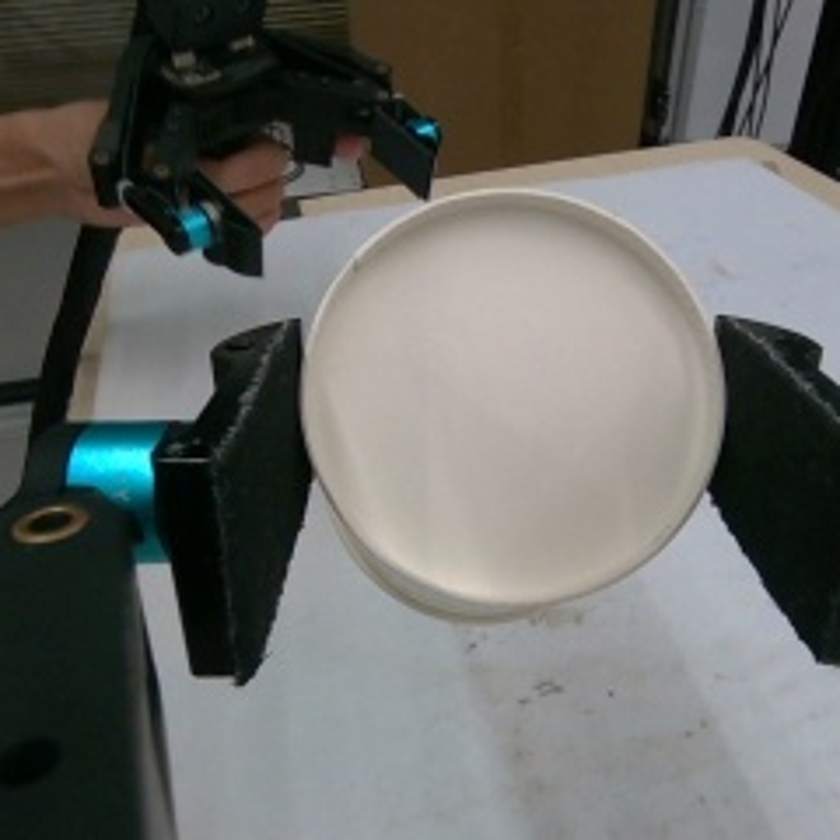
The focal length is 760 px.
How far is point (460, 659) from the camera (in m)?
0.267
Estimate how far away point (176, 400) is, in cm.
39.6
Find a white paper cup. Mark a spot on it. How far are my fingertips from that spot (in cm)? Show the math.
Where the fingertips would meet: at (507, 463), depth ≈ 11.2 cm
White paper cup: at (516, 393), depth ≈ 10.1 cm
Ahead = object depth − fingertip depth = 10.1 − 11.2 = -1.1 cm
Right of the fingertips ≈ 0.0 cm
Down from the fingertips ≈ -1.0 cm
Straight-line distance = √(ahead² + right² + down²) = √((-1.1)² + 0.0² + (-1.0)²) = 1.5 cm
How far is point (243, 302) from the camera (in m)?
0.476
